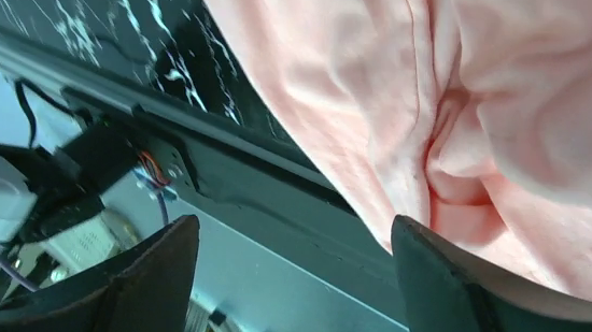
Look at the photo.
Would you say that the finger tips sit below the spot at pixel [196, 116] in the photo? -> Yes
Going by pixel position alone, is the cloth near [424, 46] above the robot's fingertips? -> Yes
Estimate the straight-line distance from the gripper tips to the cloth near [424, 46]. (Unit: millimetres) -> Approx. 87 mm
